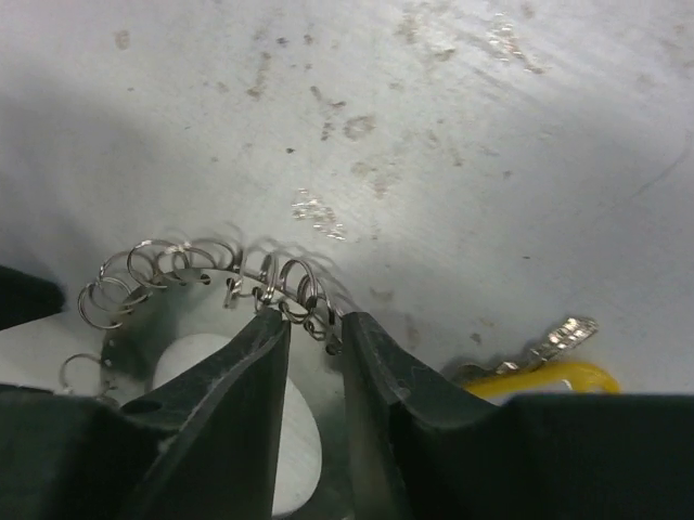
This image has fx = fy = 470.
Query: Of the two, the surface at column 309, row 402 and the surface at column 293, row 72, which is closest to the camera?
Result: The surface at column 293, row 72
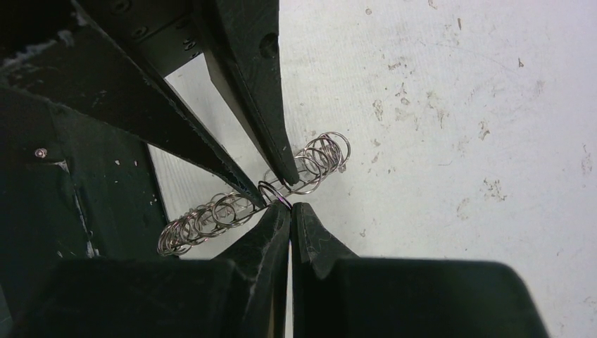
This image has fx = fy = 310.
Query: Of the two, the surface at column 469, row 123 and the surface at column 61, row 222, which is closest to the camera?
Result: The surface at column 61, row 222
